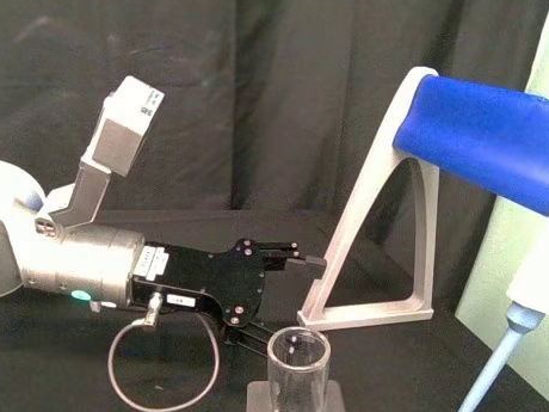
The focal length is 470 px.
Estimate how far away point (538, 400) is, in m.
0.457
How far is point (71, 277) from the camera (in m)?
0.340
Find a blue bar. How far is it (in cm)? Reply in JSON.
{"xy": [517, 145], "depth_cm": 32.1}
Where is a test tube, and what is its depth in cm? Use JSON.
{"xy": [297, 349], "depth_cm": 14.0}
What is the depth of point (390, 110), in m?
0.442
